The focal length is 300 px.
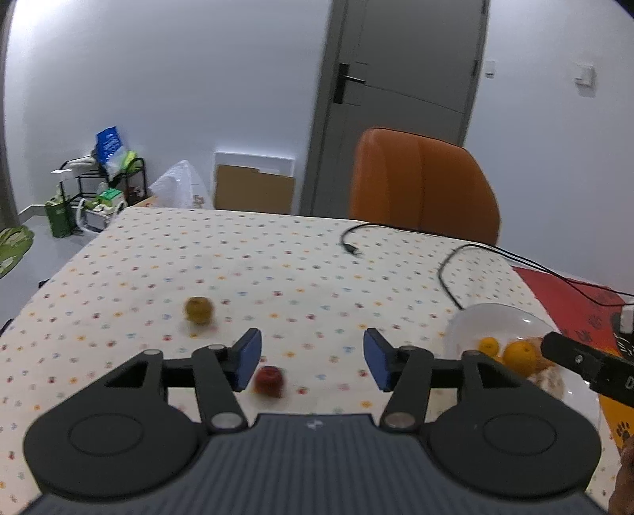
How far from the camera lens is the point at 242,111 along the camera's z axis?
1.427 m

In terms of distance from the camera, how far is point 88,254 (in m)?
0.316

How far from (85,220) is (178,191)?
61.8 cm

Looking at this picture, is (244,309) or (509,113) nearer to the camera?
(244,309)

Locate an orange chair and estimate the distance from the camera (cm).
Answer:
(422, 184), 65.2 cm

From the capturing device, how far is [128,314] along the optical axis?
9.92 inches

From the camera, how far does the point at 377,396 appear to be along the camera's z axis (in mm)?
225

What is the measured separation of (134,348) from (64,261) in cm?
179.0

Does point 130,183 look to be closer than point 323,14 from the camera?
No

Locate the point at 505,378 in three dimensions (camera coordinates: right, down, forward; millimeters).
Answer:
(60, 36, 73)

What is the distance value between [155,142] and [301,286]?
5.462 ft

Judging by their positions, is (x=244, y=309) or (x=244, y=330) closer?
(x=244, y=330)

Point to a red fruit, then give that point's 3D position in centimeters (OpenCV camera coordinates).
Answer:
(269, 380), at (-3.3, 8.7, 20.7)

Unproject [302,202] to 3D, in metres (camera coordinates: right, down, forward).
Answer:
(-0.068, -0.367, 1.709)

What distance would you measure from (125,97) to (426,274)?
188.8cm

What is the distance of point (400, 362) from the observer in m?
0.099

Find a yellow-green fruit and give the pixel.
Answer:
(198, 309)

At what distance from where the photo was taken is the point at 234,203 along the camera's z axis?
1.632m

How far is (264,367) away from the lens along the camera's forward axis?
0.215m

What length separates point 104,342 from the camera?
218mm
